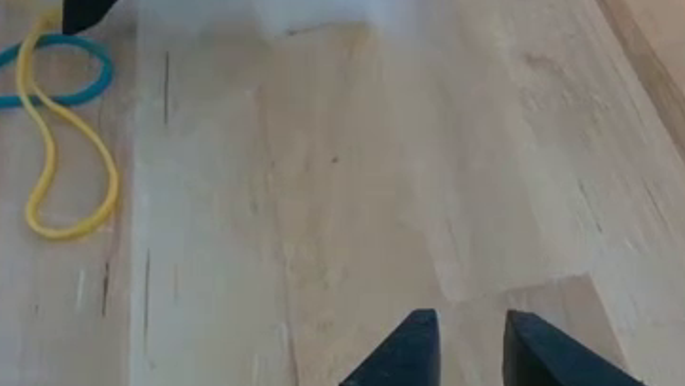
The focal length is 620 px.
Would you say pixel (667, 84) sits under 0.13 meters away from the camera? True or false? false
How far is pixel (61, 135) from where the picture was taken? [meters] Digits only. 0.232
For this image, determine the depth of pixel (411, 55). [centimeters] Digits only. 23.2
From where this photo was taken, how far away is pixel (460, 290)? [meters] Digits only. 0.175
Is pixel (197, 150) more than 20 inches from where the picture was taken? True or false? false
